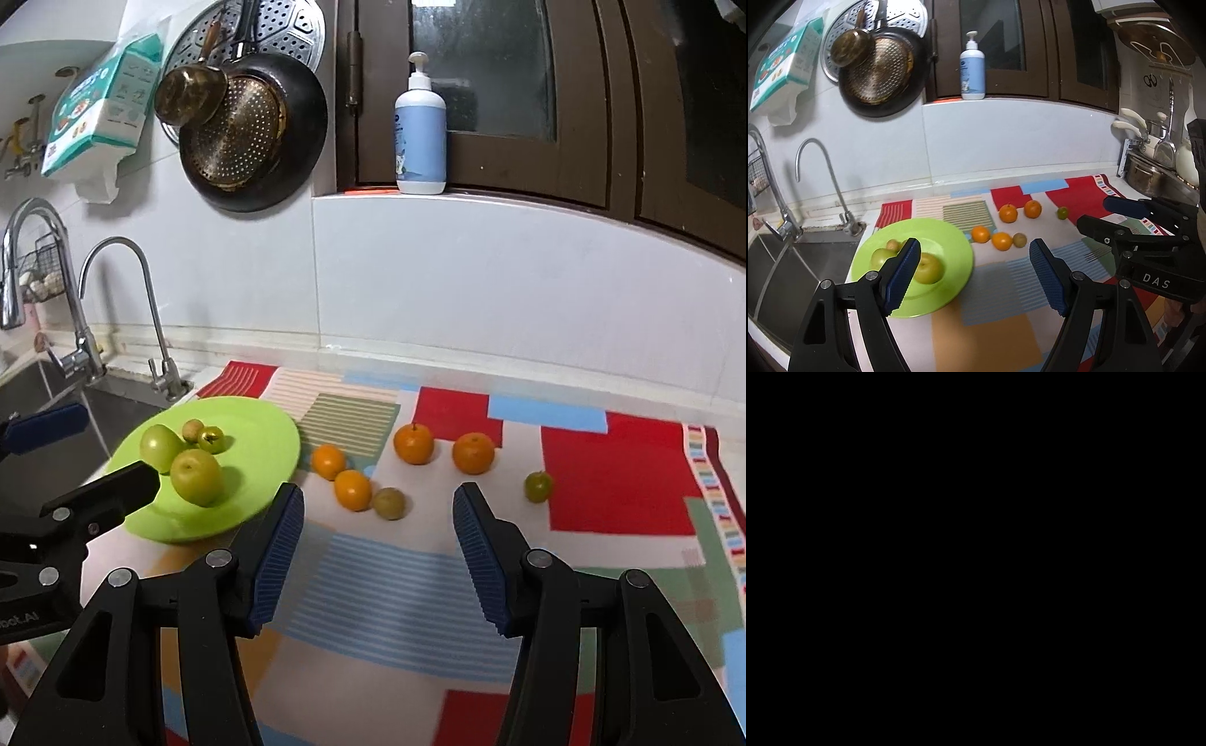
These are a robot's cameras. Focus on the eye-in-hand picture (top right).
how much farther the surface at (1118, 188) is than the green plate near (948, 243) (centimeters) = 16.3
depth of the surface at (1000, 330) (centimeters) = 17.6
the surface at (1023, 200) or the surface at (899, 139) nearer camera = surface at (899, 139)
